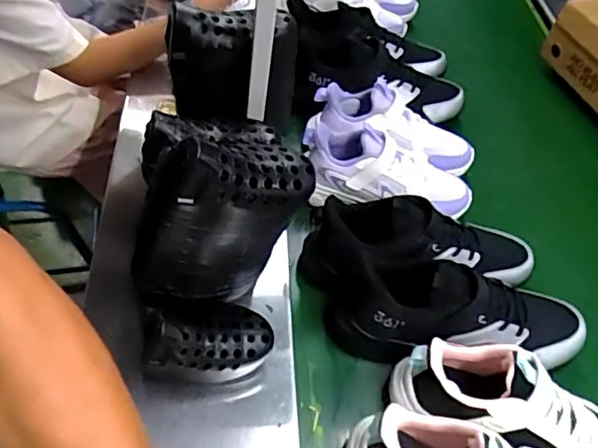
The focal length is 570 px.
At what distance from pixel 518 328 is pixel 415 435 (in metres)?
0.166

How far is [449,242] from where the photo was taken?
677 millimetres

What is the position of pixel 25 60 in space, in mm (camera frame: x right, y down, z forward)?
(-409, -244, 811)

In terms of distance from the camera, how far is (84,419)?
319mm

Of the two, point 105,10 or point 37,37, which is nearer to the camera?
point 37,37

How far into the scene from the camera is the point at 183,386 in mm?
594

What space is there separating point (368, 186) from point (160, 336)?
1.144 feet

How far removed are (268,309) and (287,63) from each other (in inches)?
12.49

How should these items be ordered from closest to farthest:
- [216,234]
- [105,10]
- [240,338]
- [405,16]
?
[216,234] → [240,338] → [405,16] → [105,10]

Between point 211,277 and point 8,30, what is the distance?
0.493 meters

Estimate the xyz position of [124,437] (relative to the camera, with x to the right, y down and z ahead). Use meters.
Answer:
(-0.100, 0.121, 0.331)

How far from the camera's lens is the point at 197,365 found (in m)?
0.556

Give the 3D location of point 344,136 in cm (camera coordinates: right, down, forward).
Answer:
(6.2, -12.0, 77.1)

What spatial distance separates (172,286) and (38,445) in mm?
281

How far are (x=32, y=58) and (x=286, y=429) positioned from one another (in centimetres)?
62.8

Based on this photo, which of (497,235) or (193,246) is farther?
(497,235)

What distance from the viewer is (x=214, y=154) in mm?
455

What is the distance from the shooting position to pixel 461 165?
827 mm

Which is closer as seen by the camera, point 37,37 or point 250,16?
point 250,16

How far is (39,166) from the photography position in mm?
1006

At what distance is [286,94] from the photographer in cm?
80.4

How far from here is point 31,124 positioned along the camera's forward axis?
95.9cm

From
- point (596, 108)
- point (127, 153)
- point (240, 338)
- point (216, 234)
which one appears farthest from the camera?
point (596, 108)
